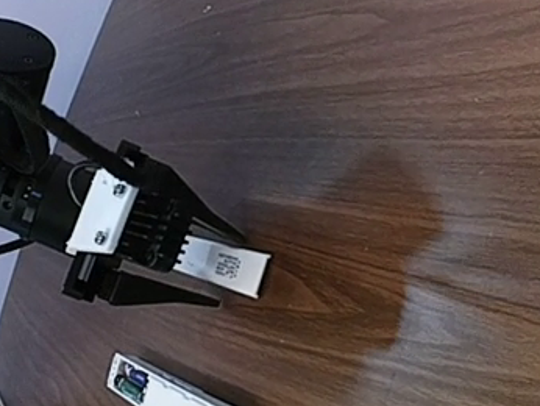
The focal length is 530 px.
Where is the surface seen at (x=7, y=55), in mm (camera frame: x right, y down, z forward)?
(-134, -75, 240)

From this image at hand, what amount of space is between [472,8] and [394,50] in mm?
58

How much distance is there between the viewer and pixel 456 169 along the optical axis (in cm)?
26.0

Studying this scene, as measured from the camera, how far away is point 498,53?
0.846 feet

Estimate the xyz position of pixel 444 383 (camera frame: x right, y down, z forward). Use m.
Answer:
(0.081, 0.083, 0.227)

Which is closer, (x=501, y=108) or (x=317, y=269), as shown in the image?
(x=501, y=108)

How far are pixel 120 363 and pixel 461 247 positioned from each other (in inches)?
10.83

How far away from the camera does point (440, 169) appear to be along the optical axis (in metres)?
0.27

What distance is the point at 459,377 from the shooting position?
8.76 inches

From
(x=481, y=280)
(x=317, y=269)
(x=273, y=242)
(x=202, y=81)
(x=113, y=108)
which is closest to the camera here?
(x=481, y=280)

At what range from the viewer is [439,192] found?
263 mm

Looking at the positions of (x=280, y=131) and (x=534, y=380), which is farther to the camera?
(x=280, y=131)

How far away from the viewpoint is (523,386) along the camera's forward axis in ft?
0.65

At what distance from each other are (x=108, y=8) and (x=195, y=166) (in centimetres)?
58.2

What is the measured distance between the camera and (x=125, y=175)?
25.0 centimetres

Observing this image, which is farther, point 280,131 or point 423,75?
point 280,131

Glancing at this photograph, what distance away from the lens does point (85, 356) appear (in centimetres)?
48.6

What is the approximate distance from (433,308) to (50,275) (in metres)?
0.52

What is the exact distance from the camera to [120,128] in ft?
1.95

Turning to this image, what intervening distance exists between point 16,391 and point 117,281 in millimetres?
426

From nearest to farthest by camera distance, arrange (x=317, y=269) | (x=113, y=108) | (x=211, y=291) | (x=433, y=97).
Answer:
(x=433, y=97), (x=317, y=269), (x=211, y=291), (x=113, y=108)

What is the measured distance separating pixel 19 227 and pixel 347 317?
0.20 meters

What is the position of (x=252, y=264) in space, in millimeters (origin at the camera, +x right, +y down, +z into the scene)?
(-12, 40, 346)
